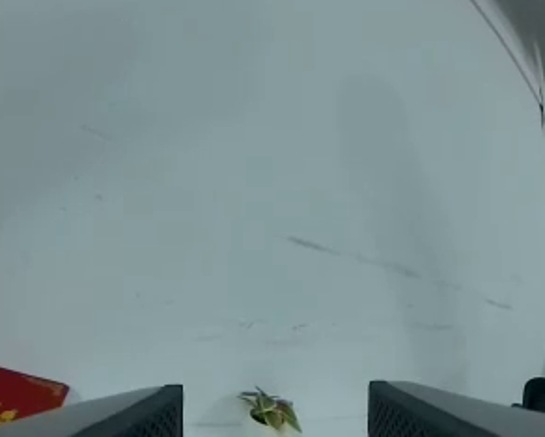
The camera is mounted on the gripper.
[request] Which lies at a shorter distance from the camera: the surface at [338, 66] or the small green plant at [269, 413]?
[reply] the small green plant at [269, 413]
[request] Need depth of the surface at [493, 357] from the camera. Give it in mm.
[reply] approximately 751 mm
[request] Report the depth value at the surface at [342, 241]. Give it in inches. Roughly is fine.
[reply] approximately 18 in
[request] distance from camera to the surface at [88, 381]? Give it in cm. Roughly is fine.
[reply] approximately 28 cm
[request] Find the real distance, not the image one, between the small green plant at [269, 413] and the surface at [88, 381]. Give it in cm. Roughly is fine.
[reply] approximately 24 cm
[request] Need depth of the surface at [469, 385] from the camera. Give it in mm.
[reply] approximately 674 mm
